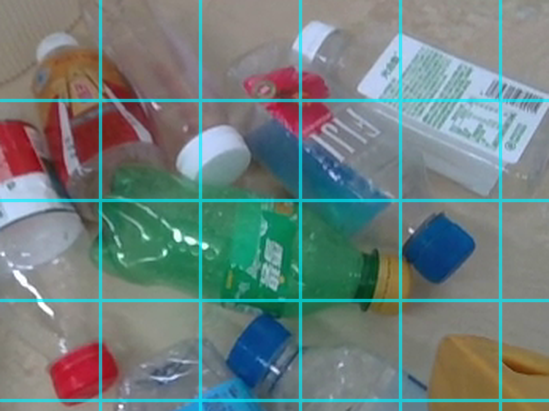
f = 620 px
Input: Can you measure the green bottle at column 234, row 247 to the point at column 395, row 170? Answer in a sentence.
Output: distance from the green bottle at column 234, row 247 to the point at column 395, row 170 is roughly 9.1 cm
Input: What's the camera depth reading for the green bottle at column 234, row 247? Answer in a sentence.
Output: From the lens, the green bottle at column 234, row 247 is about 30.5 cm away.
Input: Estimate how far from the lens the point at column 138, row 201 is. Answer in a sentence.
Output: In camera coordinates, the point at column 138, row 201 has a depth of 31.0 cm.
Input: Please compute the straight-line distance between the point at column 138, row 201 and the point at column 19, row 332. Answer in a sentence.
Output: The distance of the point at column 138, row 201 from the point at column 19, row 332 is about 9.1 cm.
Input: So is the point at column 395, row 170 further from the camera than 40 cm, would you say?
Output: no
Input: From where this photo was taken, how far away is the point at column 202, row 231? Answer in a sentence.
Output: The range from the camera to the point at column 202, row 231 is 30.8 cm.
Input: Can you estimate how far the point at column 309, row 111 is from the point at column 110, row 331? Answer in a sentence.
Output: Measured point to point, the point at column 110, row 331 and the point at column 309, row 111 are 16.3 cm apart.
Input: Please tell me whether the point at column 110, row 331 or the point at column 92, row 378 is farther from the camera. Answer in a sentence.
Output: Given the point at column 110, row 331 and the point at column 92, row 378, the farther one from the lens is the point at column 110, row 331.
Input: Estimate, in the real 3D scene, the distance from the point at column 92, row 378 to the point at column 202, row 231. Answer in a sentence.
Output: Measured in 3D, the distance from the point at column 92, row 378 to the point at column 202, row 231 is 8.7 cm.
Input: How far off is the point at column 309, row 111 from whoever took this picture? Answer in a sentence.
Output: The camera sees the point at column 309, row 111 at a depth of 33.8 cm.
